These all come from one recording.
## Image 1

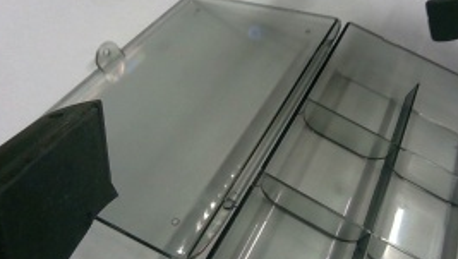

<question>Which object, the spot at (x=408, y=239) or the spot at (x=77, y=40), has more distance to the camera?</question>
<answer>I'd go with the spot at (x=77, y=40).</answer>
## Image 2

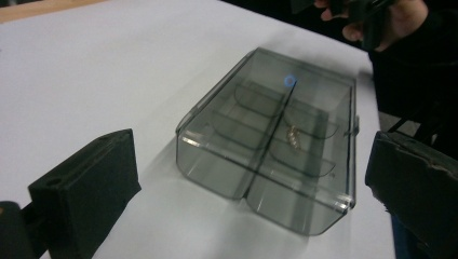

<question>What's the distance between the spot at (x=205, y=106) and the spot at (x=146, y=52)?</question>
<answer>About 18.8cm.</answer>
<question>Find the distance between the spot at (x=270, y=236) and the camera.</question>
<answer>It's about 17.2cm away.</answer>
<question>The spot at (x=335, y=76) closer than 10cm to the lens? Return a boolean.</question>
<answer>False</answer>
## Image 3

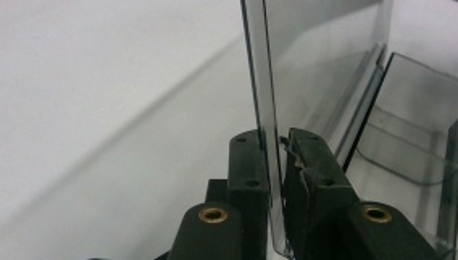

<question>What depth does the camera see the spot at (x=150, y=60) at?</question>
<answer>It's about 26.1cm away.</answer>
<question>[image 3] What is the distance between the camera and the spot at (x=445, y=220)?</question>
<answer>Approximately 17.7cm.</answer>
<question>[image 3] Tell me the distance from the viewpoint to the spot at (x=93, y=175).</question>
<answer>I'd say 18.2cm.</answer>
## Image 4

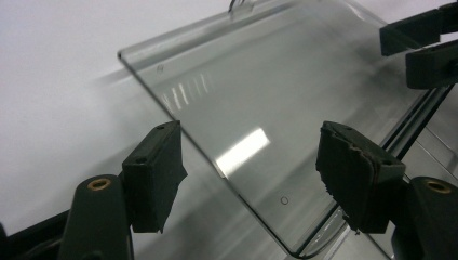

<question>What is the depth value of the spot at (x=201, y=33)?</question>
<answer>It's about 17.9cm away.</answer>
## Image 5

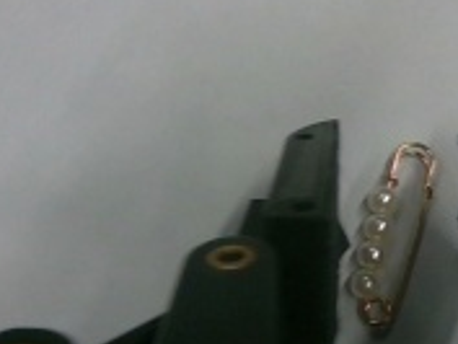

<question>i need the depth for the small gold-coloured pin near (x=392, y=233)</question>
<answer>Close to 11.1cm.</answer>
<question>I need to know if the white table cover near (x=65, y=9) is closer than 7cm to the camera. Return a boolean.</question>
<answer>False</answer>
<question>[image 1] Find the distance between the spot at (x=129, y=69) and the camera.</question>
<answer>25.0cm.</answer>
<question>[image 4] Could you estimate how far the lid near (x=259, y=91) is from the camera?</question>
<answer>That's 16.8cm.</answer>
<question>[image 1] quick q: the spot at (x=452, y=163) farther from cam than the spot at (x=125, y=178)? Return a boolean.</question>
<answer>True</answer>
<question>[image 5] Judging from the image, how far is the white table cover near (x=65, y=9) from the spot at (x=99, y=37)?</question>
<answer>Around 1.2cm, point to point.</answer>
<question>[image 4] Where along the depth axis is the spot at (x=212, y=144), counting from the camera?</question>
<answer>The spot at (x=212, y=144) sits about 14.0cm away.</answer>
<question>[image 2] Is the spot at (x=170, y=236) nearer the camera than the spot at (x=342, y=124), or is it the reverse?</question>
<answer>Pretty sure it's the spot at (x=170, y=236).</answer>
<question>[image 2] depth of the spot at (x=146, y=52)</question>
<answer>The camera is 32.8cm from the spot at (x=146, y=52).</answer>
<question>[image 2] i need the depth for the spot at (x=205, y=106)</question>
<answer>19.4cm from the camera.</answer>
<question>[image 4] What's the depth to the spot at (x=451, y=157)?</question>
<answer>Estimated at 18.6cm.</answer>
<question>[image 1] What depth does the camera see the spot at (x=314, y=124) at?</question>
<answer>Somewhere near 23.5cm.</answer>
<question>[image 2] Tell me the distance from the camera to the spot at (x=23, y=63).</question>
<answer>Looks like 25.9cm.</answer>
